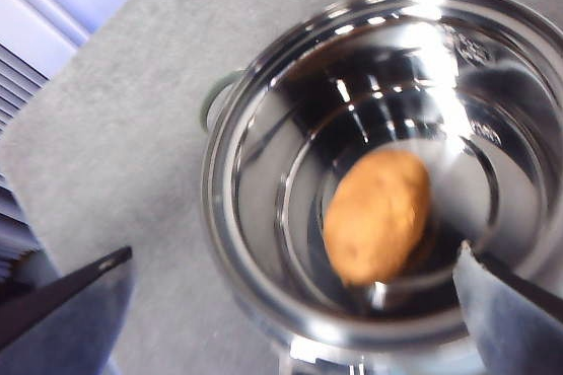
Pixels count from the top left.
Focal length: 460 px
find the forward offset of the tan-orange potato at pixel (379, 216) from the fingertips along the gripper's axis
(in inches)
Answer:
About 5.3 inches
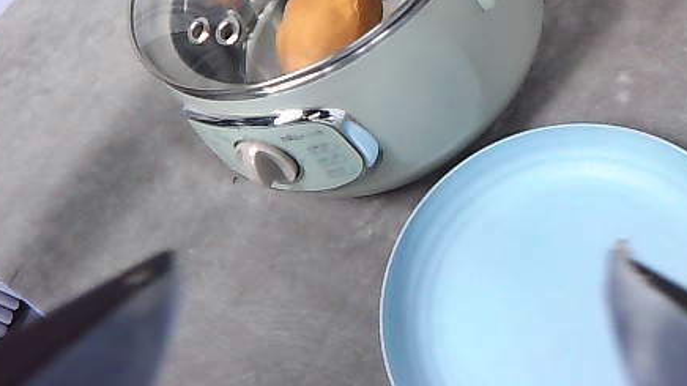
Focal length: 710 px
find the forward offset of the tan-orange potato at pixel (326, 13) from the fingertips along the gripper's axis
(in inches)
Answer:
About 12.3 inches
